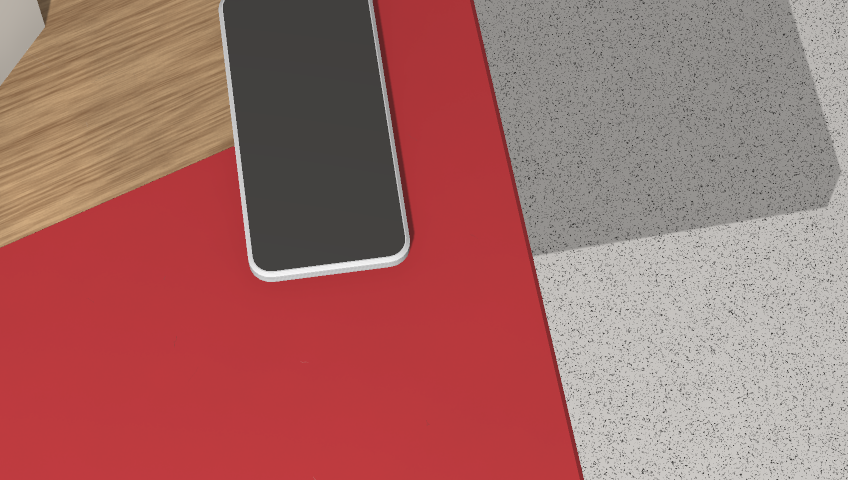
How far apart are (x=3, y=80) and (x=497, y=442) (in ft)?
0.892

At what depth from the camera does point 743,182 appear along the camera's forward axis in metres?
1.815

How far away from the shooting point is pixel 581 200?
1806 mm

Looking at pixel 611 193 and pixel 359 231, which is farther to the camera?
pixel 611 193

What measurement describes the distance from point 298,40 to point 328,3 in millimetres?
23

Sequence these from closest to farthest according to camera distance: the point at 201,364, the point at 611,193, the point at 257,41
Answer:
the point at 201,364 < the point at 257,41 < the point at 611,193

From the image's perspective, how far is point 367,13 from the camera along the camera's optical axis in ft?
2.920

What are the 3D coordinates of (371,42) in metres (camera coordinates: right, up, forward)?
(-0.023, 0.087, 0.884)

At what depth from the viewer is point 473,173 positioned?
86.6cm

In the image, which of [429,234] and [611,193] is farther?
[611,193]

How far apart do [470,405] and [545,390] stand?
0.032 meters

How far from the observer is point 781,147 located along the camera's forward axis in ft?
6.007

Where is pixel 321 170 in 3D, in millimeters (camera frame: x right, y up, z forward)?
(-44, 30, 857)

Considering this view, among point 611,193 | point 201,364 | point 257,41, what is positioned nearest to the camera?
point 201,364

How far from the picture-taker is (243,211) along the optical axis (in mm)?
850

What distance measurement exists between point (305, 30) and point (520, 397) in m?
0.193

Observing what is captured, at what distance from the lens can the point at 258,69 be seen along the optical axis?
0.877m

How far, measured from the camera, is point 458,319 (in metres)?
0.838

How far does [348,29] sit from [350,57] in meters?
0.014

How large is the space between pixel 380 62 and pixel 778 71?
41.22 inches

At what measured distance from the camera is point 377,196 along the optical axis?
2.794ft

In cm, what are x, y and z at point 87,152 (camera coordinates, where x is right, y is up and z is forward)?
(-14.6, 3.8, 86.9)
